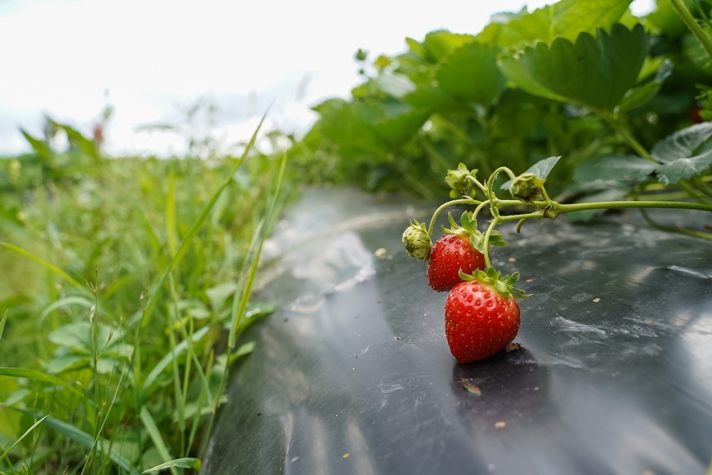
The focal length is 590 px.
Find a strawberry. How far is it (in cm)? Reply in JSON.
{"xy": [482, 314], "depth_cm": 22.0}
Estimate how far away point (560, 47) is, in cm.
32.7
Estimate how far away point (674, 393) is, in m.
0.190
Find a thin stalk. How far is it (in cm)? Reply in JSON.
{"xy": [448, 205], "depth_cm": 26.1}
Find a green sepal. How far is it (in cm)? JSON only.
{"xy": [497, 282], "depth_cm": 22.8}
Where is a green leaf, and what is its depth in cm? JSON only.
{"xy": [581, 67], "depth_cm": 33.8}
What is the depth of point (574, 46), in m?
0.325
